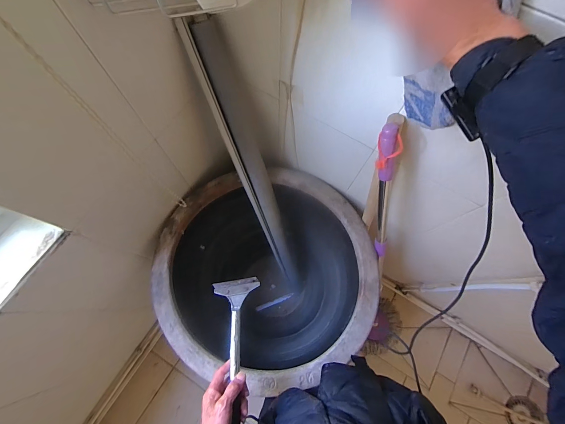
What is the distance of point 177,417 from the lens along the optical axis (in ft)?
4.070

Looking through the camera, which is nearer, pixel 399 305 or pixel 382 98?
pixel 382 98

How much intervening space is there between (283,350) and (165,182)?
2.595 feet

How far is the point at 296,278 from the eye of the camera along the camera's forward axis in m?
1.423

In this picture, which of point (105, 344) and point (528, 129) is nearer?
point (528, 129)

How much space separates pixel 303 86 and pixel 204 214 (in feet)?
2.087

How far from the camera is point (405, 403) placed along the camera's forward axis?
1.459ft

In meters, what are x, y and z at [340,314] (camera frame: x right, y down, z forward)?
(0.213, 0.373, 0.985)

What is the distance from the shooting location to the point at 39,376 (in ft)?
2.265

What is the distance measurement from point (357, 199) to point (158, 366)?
3.926 ft

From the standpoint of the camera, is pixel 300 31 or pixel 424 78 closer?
pixel 424 78

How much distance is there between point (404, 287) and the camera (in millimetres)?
1275

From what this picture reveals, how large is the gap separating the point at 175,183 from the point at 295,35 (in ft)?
1.552

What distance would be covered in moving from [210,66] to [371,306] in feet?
2.244

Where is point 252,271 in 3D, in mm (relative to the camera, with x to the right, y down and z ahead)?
(-153, 310, 1401)

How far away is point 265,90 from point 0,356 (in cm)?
79.0

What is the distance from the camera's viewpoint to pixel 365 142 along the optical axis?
0.595m

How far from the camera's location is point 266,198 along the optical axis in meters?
0.866

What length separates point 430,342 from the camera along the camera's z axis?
4.460ft

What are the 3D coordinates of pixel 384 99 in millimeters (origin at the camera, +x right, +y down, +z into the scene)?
(184, -203, 487)

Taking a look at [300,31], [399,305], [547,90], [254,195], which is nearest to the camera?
[547,90]

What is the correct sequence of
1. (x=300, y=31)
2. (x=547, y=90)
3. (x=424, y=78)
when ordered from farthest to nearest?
(x=300, y=31), (x=424, y=78), (x=547, y=90)

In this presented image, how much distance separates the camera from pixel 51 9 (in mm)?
316
